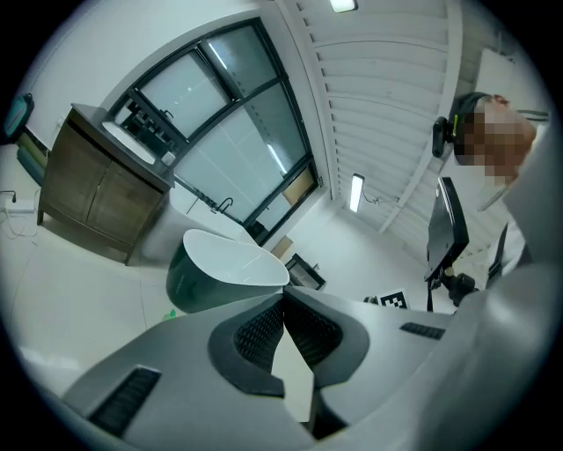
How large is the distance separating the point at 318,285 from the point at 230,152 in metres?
2.964

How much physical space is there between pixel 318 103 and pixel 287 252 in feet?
10.757

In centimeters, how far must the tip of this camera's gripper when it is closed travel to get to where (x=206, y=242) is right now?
120.4

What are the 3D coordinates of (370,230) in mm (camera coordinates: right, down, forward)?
(2270, 190, 3062)

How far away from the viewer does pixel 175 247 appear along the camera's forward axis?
0.965 m

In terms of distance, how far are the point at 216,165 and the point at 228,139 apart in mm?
362

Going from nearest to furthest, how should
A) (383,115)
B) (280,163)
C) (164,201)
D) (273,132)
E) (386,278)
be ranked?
(164,201) → (383,115) → (273,132) → (280,163) → (386,278)

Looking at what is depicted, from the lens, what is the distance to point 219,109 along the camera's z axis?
115.4 centimetres

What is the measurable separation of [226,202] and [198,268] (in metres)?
1.366

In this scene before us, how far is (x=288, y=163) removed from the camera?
7.739 feet

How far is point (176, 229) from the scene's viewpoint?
906 millimetres

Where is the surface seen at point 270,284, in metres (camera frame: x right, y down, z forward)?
(-0.107, 0.544, 1.099)

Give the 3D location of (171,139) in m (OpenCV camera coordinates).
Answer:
(-1.155, -0.871, 1.008)

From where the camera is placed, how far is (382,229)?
2.745m

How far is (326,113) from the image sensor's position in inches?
64.17

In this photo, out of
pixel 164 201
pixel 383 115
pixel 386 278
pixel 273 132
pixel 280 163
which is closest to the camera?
pixel 164 201

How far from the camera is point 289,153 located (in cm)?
226.3

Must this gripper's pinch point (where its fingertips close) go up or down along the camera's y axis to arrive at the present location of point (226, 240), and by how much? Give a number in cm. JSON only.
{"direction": "down", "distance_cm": 11.8}

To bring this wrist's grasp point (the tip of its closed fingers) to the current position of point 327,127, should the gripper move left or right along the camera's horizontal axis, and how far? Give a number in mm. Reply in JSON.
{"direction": "right", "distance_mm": 719}

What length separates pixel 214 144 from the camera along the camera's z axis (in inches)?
54.72

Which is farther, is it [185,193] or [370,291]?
[370,291]

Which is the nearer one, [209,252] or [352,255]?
[209,252]

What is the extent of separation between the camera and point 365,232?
10.140ft

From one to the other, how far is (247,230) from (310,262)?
5.929 ft

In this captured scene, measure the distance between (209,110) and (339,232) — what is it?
3548 millimetres

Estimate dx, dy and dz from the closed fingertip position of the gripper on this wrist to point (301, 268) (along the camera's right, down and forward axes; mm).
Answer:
(471, 1114, 3197)
